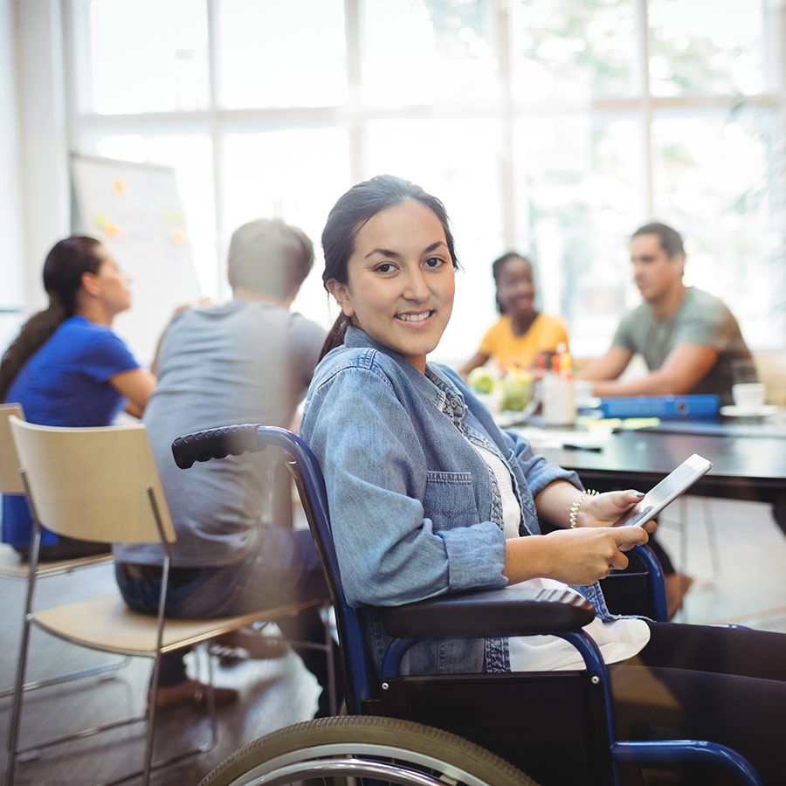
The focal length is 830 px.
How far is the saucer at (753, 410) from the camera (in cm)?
196.2
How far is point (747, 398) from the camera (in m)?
1.98
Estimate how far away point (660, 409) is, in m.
2.00
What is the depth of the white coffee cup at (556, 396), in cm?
200.6
